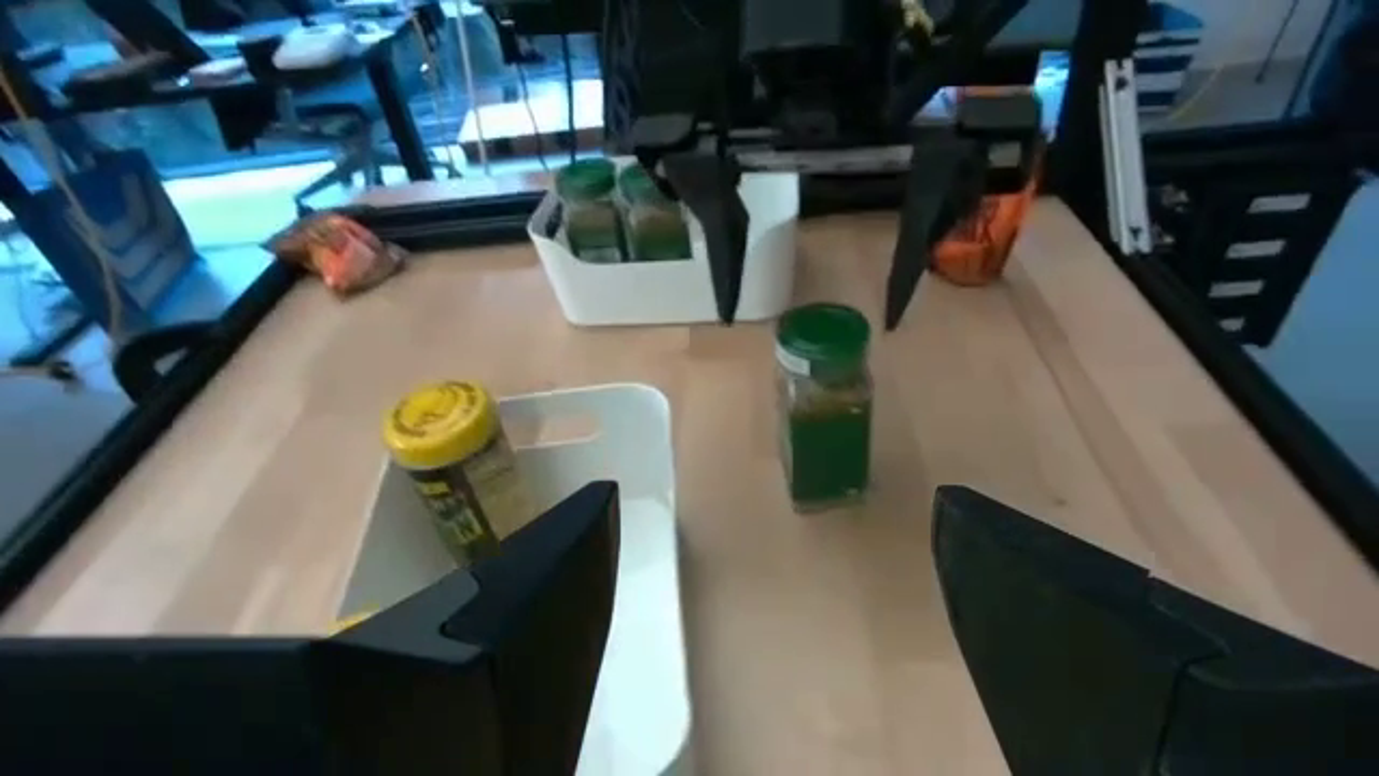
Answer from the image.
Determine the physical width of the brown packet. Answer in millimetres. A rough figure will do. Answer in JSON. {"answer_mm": 61}
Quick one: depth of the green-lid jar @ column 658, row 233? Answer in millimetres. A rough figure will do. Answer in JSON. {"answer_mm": 498}
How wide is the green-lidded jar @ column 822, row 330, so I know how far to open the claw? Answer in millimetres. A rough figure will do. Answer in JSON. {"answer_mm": 43}
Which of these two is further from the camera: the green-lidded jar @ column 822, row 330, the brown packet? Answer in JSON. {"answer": "brown packet"}
